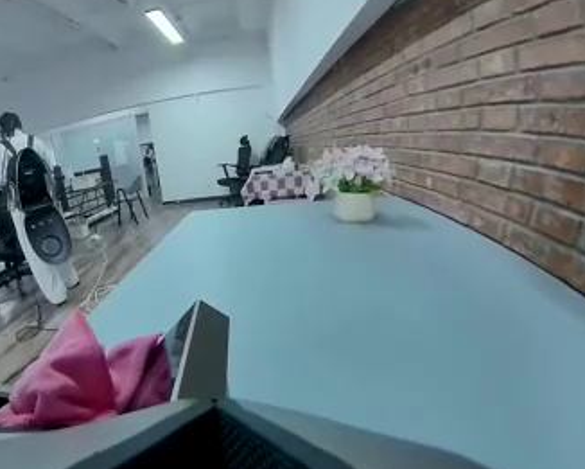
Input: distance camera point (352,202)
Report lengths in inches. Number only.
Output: 27.8
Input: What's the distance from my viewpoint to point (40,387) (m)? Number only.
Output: 0.089
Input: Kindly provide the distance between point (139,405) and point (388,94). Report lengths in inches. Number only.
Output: 46.1
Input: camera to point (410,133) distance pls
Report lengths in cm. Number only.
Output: 90.0
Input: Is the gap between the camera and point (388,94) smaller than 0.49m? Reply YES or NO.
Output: NO
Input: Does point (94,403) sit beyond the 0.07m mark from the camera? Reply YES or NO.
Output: YES
